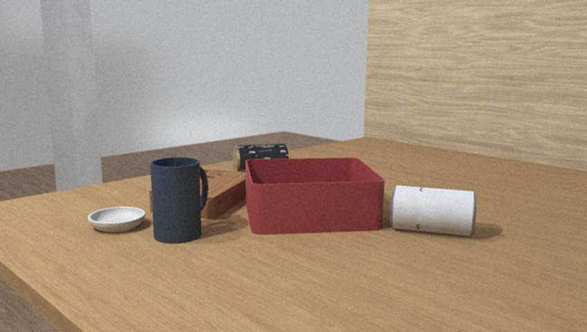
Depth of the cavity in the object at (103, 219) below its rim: 1.4 cm
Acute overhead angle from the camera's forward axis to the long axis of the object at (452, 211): 74°
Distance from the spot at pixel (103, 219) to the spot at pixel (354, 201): 39.2 cm
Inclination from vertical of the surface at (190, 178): 0°
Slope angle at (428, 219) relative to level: 80°
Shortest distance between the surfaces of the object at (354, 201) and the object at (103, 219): 16.1 cm
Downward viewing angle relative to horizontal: 13°
